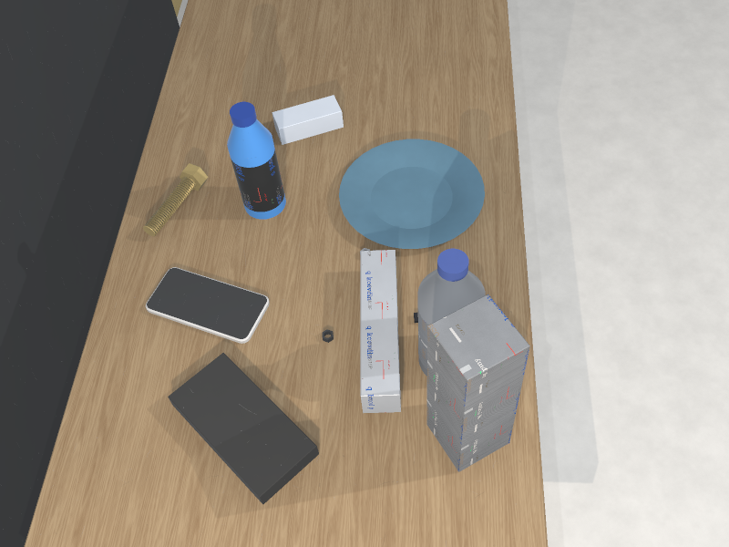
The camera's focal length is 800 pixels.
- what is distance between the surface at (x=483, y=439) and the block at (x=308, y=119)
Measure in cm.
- around 53.2 cm
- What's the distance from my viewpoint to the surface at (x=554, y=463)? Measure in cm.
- around 158.7 cm
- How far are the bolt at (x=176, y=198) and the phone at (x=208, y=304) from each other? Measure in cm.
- around 17.3 cm
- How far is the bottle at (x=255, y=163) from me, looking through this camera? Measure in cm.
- around 97.0 cm
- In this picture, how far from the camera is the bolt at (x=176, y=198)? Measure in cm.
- around 105.7 cm
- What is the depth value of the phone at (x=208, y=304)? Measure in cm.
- around 97.1 cm
